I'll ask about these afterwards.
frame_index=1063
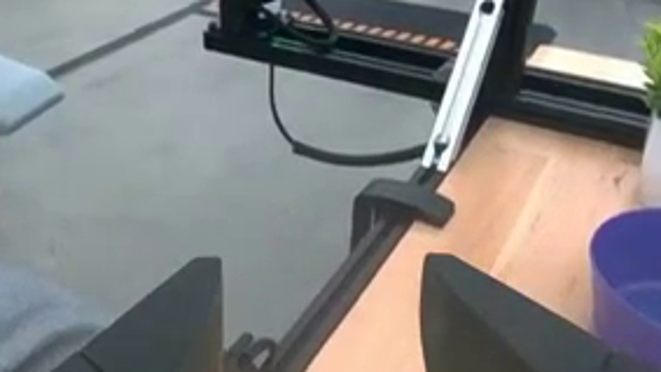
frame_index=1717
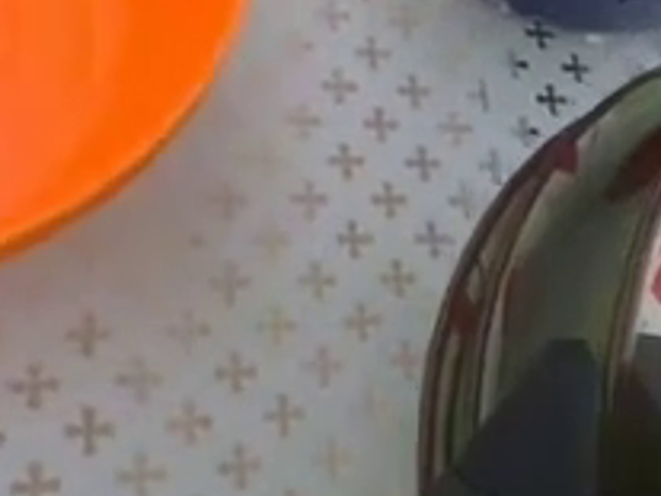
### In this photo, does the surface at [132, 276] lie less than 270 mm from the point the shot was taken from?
Yes.

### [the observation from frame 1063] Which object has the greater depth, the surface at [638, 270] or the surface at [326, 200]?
The surface at [326, 200].

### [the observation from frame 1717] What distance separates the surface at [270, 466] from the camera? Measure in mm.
185 mm.

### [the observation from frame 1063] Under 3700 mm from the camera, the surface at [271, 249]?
Yes.

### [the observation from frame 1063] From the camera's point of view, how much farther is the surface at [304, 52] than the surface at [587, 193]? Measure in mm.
156 mm.

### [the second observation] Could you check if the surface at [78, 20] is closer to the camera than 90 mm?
No.

